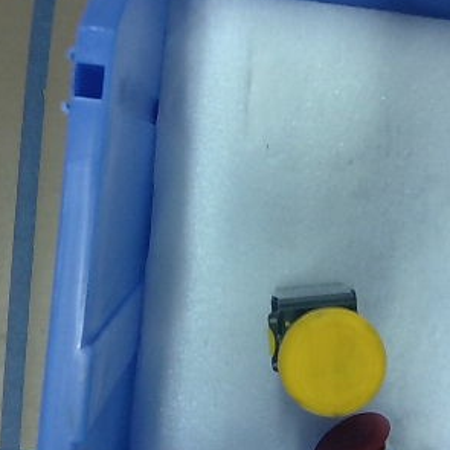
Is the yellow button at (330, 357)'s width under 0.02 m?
No.
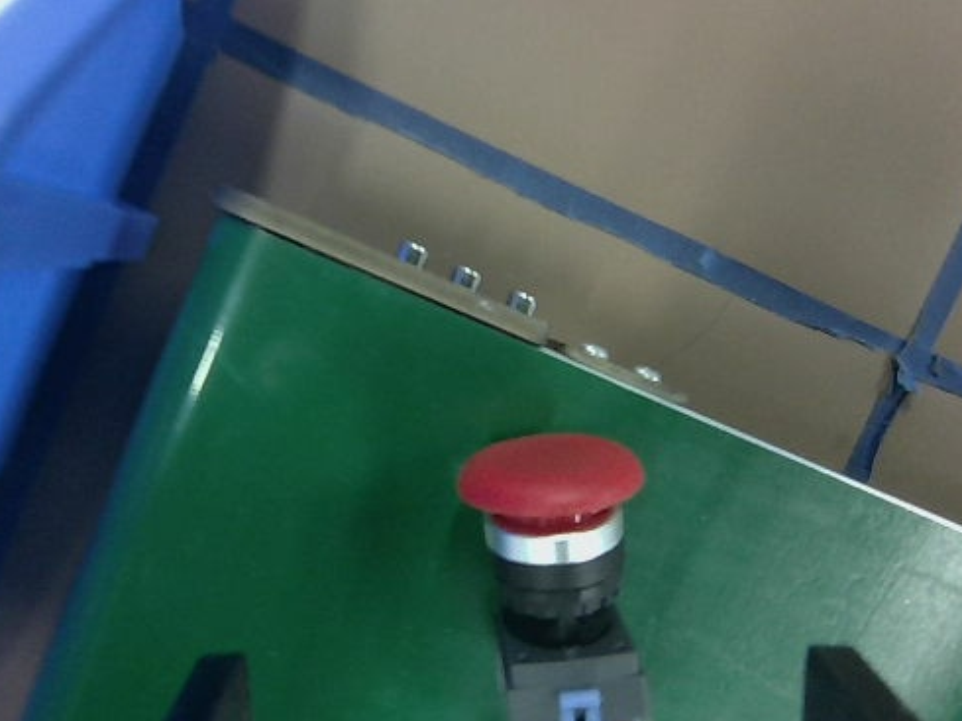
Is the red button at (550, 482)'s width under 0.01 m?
No.
